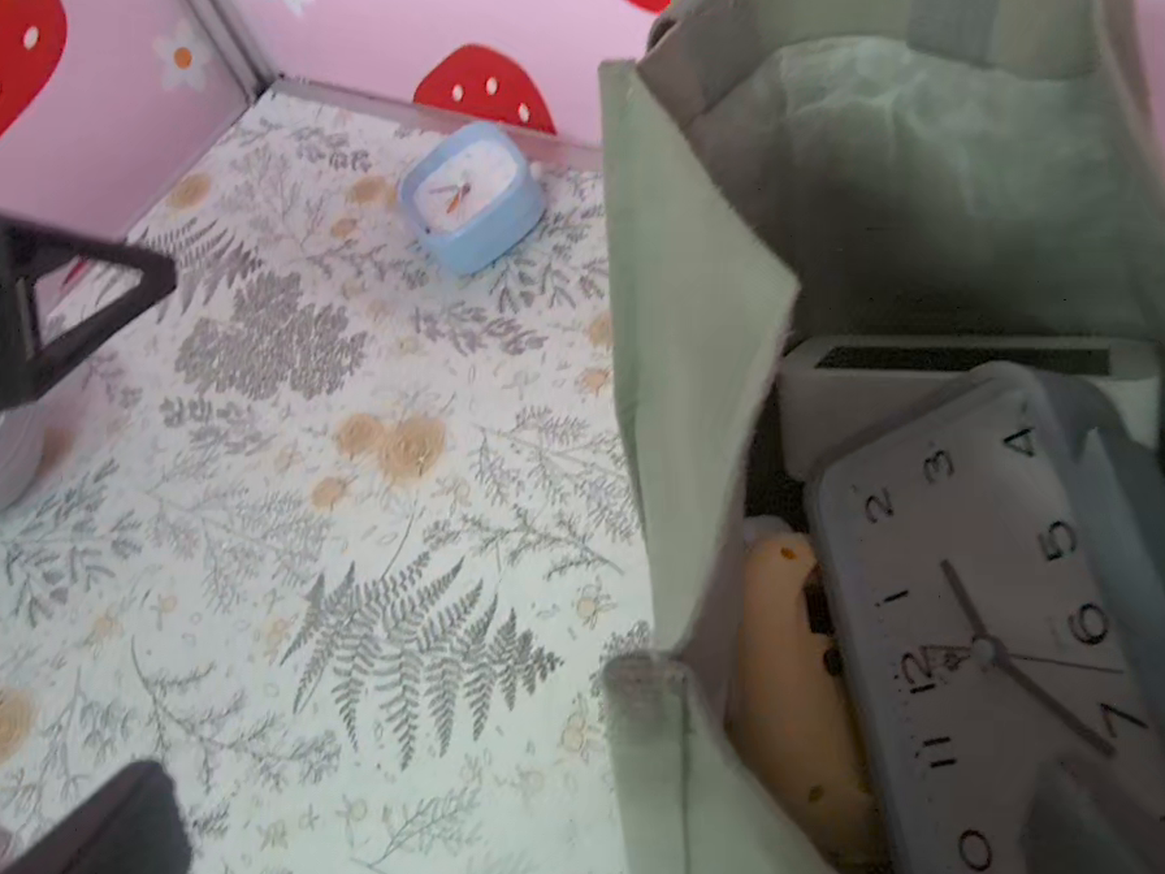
[request] Width of the clock near 476,202 greater than 20 centimeters?
[reply] No
